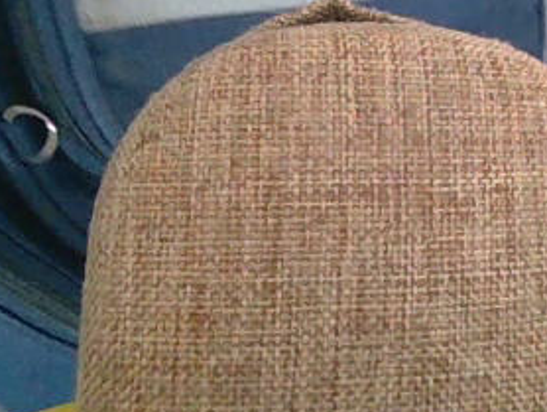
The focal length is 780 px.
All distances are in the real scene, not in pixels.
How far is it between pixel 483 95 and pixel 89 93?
0.378 ft

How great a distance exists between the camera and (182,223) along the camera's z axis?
7.2 cm

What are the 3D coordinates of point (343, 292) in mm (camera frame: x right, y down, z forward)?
(6, 8, 71)

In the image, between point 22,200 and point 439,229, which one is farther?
point 22,200

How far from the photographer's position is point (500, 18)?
297 millimetres

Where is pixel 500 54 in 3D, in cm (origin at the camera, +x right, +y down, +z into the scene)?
(2.3, -1.6, 7.7)

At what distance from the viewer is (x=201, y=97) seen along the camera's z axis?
0.07 meters

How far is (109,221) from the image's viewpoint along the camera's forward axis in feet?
0.24

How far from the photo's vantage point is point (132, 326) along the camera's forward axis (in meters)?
0.07

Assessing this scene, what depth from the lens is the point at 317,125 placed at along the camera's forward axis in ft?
0.24

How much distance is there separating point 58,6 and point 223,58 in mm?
100

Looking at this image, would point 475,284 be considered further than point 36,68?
No

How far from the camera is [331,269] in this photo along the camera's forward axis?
7.1cm

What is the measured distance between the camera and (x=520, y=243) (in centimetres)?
7.2

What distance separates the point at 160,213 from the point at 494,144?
0.03 metres

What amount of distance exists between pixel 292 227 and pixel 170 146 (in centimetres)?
1.4

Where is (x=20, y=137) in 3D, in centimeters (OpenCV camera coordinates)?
(-5.6, -1.6, 17.9)

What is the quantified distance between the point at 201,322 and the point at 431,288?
2.1 centimetres

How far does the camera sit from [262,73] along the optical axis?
0.247 ft
